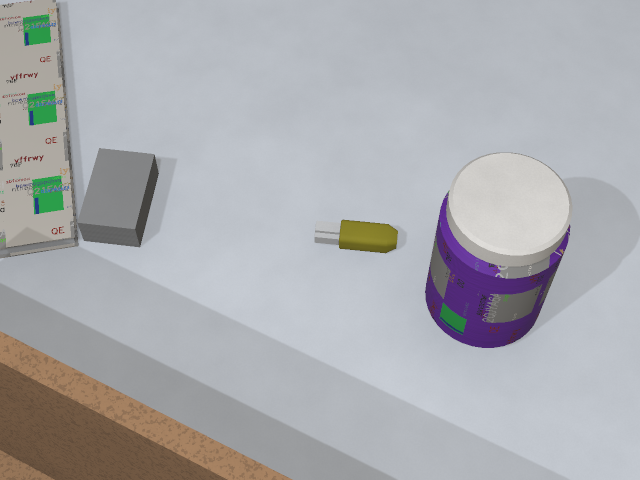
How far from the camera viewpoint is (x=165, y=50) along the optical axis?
0.71m

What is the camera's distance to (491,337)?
22.76 inches

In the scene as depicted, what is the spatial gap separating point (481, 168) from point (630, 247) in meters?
0.15

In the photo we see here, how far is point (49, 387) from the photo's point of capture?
0.40m

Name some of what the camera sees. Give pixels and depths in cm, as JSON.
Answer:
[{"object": "block", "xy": [118, 197], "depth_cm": 62.3}]

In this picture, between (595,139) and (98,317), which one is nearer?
(98,317)

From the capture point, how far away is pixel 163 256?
2.056 ft

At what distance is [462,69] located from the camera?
703mm

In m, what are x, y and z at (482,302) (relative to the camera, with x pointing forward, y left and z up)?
(0.546, -0.085, -0.033)

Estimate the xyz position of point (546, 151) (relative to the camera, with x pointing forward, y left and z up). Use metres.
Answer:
(0.668, -0.145, 0.057)

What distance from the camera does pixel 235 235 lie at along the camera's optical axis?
2.082 ft

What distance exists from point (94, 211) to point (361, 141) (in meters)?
0.18

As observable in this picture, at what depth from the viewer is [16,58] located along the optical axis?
692 mm

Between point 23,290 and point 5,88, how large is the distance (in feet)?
0.48

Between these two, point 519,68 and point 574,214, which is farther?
point 519,68

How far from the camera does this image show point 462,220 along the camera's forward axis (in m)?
0.51

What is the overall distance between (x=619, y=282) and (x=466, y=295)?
124 millimetres

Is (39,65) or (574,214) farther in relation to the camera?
(39,65)
